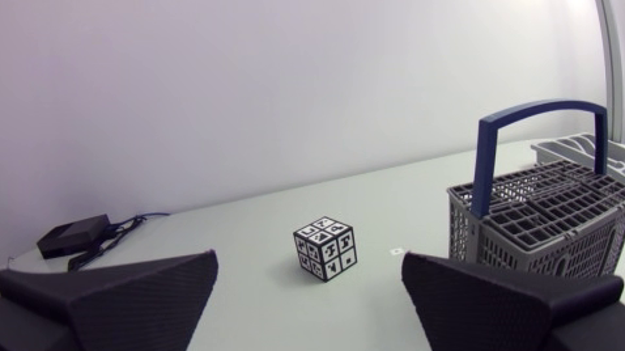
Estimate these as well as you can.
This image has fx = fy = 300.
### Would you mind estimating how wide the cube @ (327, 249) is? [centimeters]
Maybe 8.6 cm.

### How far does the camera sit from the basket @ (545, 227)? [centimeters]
The depth is 19.1 cm.

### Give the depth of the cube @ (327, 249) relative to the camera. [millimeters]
It's roughly 379 mm from the lens.

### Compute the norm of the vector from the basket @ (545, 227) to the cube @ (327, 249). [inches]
10.3 in or so.

